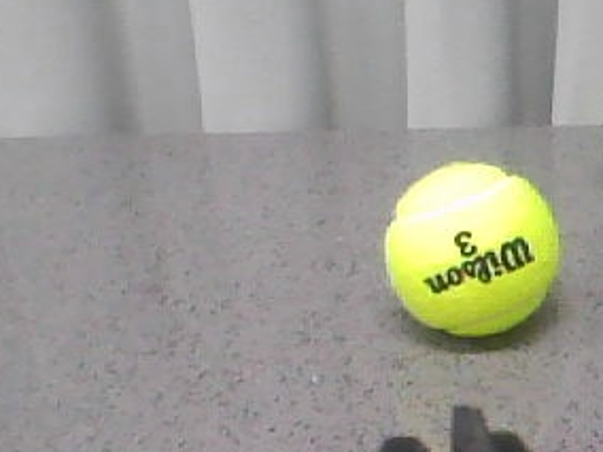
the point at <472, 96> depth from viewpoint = 669 mm.
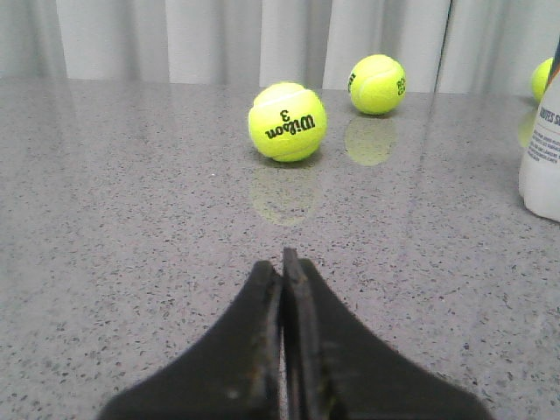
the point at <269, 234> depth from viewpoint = 285 mm.
